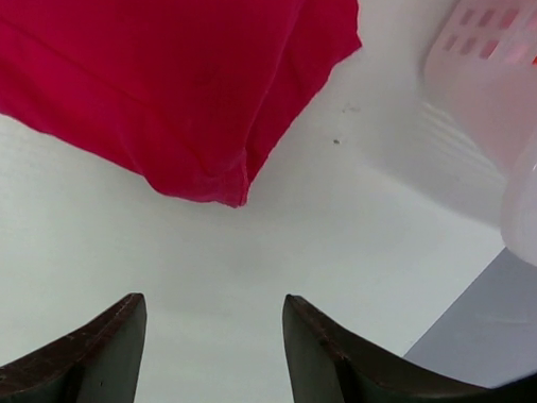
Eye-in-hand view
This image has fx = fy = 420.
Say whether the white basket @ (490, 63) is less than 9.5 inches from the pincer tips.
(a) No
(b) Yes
b
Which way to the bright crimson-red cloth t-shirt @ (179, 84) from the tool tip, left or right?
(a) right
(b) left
b
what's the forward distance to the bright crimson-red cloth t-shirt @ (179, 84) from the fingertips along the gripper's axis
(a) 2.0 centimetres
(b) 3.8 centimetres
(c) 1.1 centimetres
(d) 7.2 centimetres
d
